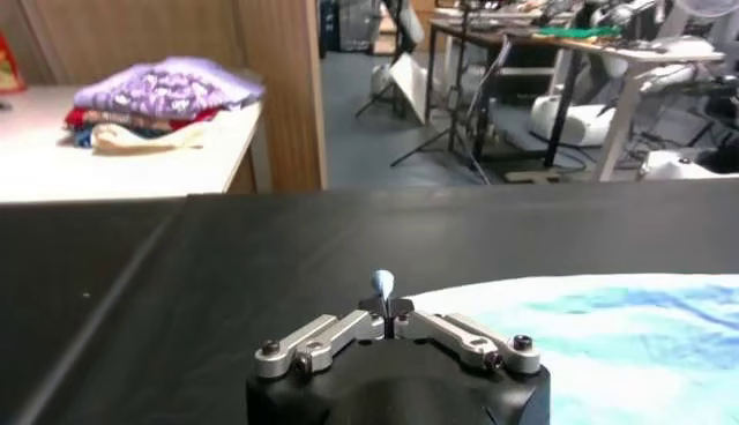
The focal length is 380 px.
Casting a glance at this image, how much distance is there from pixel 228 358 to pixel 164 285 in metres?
0.107

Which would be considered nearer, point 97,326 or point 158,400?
point 158,400

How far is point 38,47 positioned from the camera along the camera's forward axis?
37.90 inches

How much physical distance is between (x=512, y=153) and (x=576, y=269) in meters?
2.278

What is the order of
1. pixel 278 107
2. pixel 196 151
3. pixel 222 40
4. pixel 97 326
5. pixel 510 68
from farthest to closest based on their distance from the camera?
pixel 510 68
pixel 222 40
pixel 278 107
pixel 196 151
pixel 97 326

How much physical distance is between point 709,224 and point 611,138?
1383 millimetres

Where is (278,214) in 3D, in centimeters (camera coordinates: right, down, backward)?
(-10.3, 0.0, -42.7)

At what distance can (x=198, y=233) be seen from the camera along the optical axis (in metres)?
0.393

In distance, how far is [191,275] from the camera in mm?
340

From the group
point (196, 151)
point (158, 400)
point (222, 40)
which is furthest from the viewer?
point (222, 40)

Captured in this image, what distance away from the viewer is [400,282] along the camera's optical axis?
336mm

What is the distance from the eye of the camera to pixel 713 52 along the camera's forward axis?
1.302 meters

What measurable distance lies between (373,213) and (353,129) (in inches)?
103.73

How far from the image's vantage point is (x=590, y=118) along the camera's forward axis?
2.437m

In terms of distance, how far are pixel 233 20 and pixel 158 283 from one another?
96.4 cm

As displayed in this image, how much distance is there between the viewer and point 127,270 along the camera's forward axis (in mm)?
344

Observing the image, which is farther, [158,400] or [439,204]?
[439,204]

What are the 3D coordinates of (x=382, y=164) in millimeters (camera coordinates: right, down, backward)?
(78, -318, -2435)

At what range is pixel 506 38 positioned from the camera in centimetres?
190.3

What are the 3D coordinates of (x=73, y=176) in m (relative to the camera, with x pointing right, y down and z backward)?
(-0.403, -0.052, -0.509)

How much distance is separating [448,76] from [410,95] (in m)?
0.623

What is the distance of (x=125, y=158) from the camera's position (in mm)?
555
